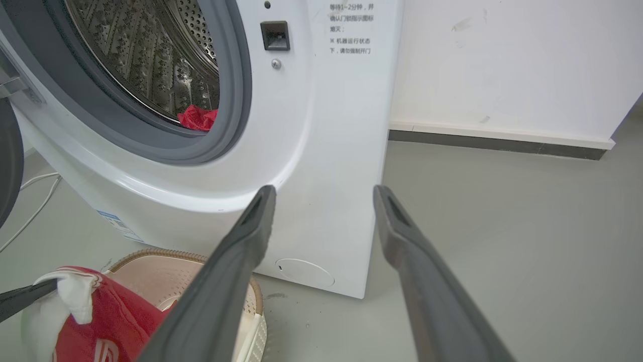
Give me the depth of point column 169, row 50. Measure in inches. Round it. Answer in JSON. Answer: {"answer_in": 24}
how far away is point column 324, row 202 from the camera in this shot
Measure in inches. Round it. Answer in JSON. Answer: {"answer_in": 12}
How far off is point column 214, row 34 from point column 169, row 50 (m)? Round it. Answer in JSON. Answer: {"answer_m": 0.53}
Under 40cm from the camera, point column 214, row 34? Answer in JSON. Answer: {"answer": true}
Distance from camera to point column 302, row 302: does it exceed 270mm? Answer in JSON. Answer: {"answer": true}
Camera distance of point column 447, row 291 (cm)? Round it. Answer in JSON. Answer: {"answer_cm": 6}
